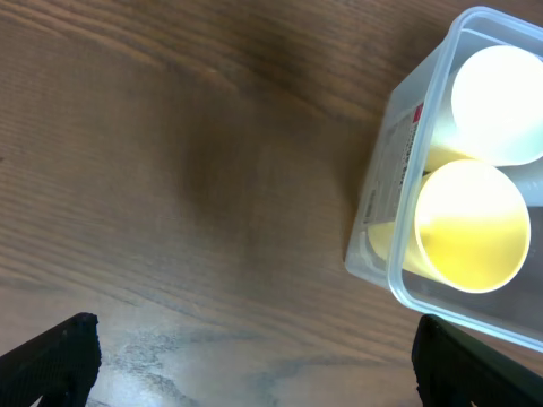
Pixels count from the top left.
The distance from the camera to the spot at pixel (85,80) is 0.273 metres.
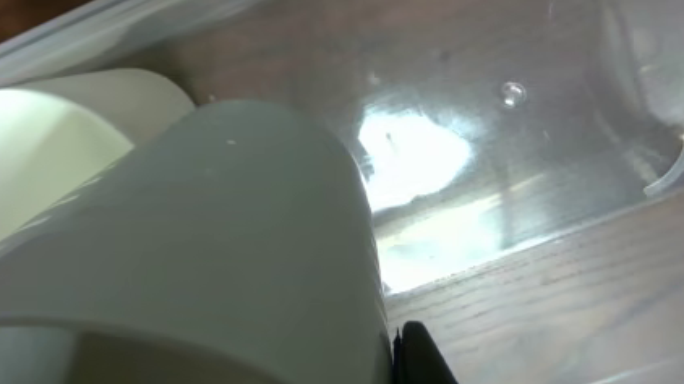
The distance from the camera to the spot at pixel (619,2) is 0.211 metres.
